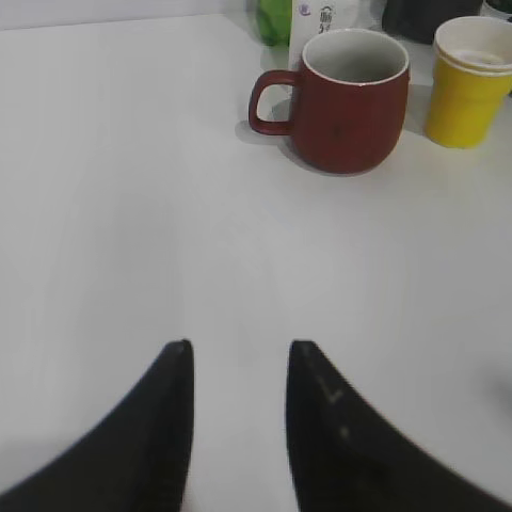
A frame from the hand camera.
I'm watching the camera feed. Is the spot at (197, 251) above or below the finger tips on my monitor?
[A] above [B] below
A
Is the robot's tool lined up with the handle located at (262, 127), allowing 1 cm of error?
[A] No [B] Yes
A
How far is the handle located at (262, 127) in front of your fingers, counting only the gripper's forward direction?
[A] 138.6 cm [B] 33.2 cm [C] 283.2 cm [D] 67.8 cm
B
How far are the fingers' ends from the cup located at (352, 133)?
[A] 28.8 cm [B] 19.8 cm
A
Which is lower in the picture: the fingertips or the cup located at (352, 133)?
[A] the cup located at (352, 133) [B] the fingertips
B
